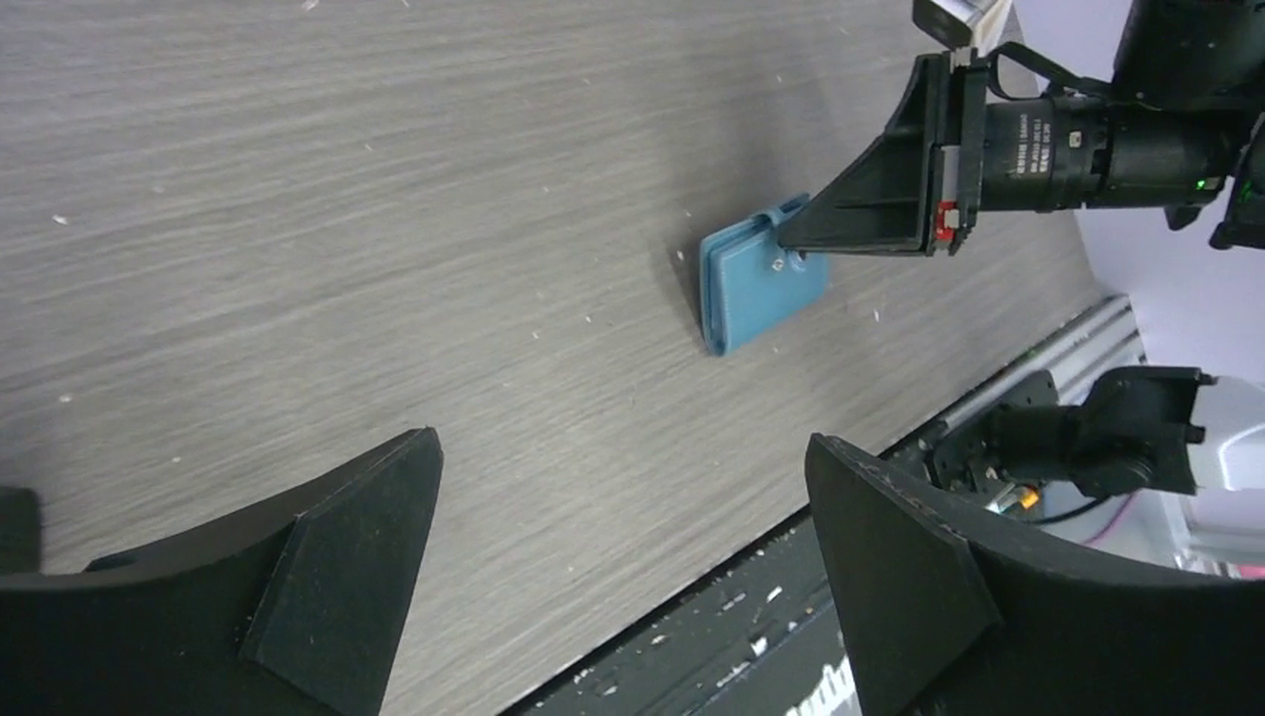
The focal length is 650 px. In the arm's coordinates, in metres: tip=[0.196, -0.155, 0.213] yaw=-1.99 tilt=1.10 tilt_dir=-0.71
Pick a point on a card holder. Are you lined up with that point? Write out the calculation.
Card holder: at (761, 282)
Going straight down, the gripper lands at: (424, 448)
Error right in the picture ≈ 0.189 m
Error up in the picture ≈ 0.102 m
Picture right, in the arm's axes = (cos(yaw), sin(yaw)) = (cos(-1.99), sin(-1.99)) = (-0.407, -0.913)
Picture up, in the arm's axes = (-sin(yaw), cos(yaw)) = (0.913, -0.407)
Move = error right · picture right + error up · picture up = 0.189 · (-0.407, -0.913) + 0.102 · (0.913, -0.407) = (0.016, -0.214) m
Goal = tip + move = (0.196, -0.155) + (0.016, -0.214) = (0.212, -0.369) m
Distance to move = √(0.016² + (-0.214)²) = 0.215 m
Lined up (within 0.02 m)? 0.215 ≥ 0.02, so no
